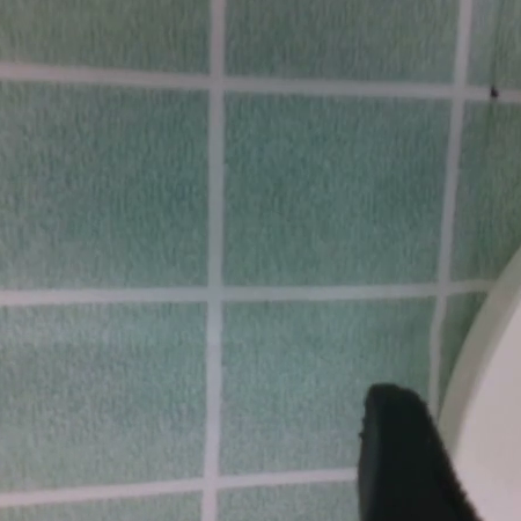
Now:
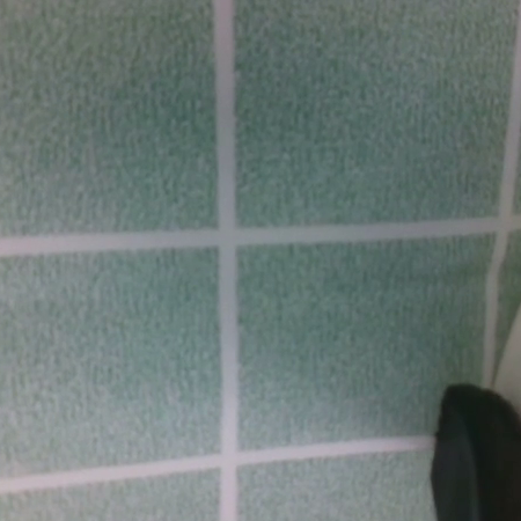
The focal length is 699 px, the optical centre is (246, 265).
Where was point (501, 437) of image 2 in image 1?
on the gripper
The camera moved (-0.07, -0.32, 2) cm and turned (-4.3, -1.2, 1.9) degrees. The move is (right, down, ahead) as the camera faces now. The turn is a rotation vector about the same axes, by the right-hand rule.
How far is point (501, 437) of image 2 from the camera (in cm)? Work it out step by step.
Match in image 1: it moves with the camera, so can't triangulate
Depth by eye: about 9.3 cm
